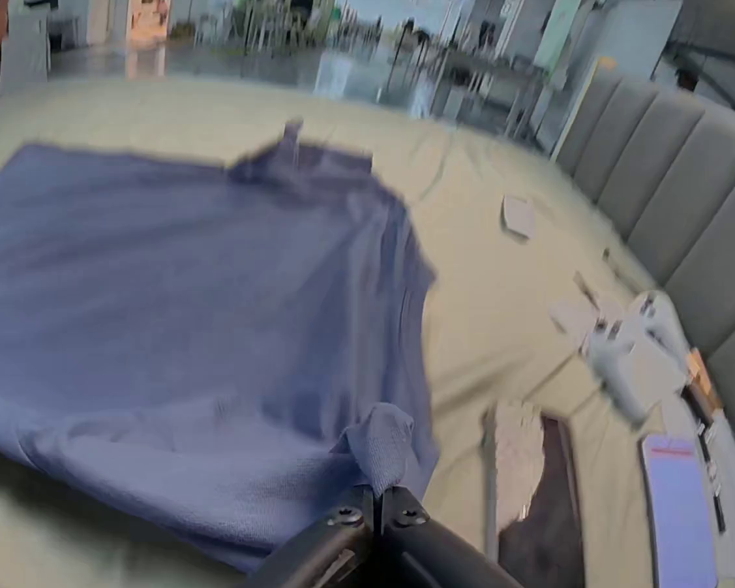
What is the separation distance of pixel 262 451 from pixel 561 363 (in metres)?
0.286

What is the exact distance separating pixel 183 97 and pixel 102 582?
0.909 m

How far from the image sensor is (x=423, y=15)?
524.7 cm

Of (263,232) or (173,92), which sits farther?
(173,92)

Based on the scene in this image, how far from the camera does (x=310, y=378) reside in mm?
252

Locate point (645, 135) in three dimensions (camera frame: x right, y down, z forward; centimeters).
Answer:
(56.8, -34.8, 58.5)

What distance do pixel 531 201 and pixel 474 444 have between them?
0.538 meters

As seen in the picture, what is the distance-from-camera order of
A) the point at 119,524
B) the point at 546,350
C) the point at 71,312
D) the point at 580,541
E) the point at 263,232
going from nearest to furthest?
1. the point at 119,524
2. the point at 580,541
3. the point at 71,312
4. the point at 546,350
5. the point at 263,232

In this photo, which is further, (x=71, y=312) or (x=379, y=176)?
(x=379, y=176)

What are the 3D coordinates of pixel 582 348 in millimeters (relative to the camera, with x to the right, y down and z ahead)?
(231, 55, 352)

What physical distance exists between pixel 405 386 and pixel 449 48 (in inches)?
123.09

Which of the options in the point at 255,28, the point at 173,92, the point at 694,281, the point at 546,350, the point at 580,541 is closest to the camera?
the point at 580,541

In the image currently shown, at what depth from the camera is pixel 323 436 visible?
21.5 cm

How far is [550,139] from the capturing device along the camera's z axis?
3288mm

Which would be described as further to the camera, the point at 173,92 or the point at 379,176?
the point at 173,92

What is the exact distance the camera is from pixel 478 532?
19.3 centimetres

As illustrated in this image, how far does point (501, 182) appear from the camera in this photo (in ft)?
2.205

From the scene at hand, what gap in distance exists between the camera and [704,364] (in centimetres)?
37.9

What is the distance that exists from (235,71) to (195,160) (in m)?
3.960

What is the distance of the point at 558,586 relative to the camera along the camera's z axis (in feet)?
0.543

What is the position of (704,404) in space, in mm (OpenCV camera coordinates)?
(414, 123, 314)

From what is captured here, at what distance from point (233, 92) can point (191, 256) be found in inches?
27.44

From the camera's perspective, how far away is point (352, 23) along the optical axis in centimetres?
546.3
